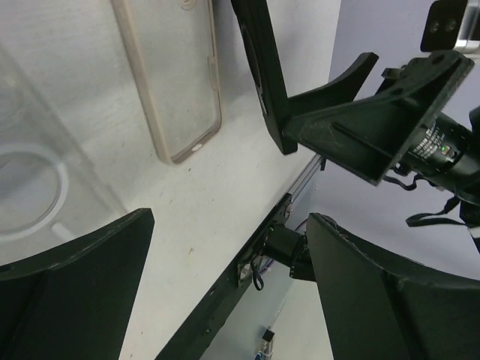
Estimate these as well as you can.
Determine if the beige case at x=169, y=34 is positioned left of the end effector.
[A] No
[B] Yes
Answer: B
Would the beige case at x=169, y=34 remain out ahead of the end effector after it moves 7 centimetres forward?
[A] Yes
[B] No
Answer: A
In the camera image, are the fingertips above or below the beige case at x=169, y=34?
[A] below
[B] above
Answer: A
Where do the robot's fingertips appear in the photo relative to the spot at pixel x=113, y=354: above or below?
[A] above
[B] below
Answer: A
